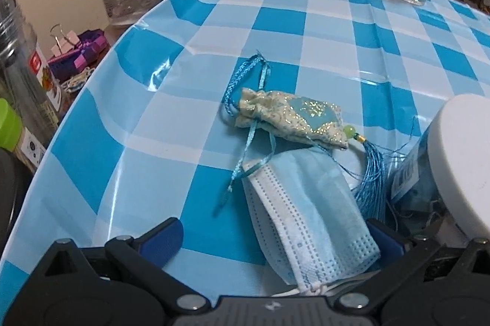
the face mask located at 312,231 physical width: 5.5 cm
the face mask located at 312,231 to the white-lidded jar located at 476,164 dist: 8.7 cm
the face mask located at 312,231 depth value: 12.8 cm
